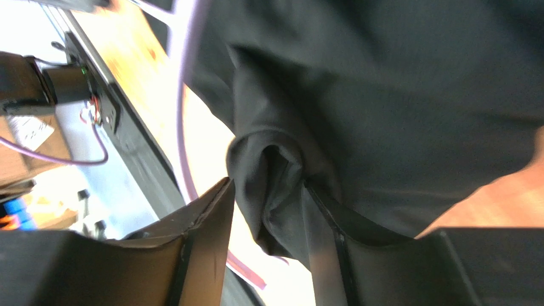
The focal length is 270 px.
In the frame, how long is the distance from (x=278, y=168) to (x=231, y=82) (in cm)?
9.6

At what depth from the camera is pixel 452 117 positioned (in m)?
0.130

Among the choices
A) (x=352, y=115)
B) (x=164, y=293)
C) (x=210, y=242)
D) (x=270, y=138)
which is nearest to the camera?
(x=164, y=293)

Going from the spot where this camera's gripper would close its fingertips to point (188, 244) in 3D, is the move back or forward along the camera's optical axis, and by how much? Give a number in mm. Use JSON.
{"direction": "back", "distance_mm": 76}

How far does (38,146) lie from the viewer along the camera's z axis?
746 mm

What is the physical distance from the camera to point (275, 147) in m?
0.138

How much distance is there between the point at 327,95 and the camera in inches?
6.52

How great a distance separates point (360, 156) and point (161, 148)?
1.010 feet

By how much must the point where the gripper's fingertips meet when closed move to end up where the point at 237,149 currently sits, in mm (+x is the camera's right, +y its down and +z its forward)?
(-16, -18, -1)

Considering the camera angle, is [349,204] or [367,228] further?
[349,204]

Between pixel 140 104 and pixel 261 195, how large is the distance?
32.8cm

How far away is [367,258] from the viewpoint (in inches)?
2.07

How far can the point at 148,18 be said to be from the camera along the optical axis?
310 mm

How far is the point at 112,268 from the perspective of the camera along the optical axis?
4.4cm

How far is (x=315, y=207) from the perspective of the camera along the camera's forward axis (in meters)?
0.107

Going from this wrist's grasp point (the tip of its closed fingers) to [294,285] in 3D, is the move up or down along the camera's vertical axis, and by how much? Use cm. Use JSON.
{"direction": "down", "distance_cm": 12.2}

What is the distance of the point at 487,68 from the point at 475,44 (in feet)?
0.037

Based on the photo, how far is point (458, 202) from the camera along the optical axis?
0.484 ft

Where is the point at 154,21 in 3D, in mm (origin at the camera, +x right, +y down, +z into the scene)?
(-127, -147, 304)

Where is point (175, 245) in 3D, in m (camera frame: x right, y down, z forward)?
(-0.022, 0.022, 0.064)

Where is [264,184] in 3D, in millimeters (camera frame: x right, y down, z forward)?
(-2, 16, 140)

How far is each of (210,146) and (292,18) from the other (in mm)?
182

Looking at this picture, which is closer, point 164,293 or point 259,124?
point 164,293

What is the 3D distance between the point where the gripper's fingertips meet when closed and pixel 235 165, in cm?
2.0

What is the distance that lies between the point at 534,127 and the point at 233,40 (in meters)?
0.170

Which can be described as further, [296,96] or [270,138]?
[296,96]

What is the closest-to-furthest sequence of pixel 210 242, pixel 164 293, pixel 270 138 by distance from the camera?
pixel 164 293, pixel 210 242, pixel 270 138
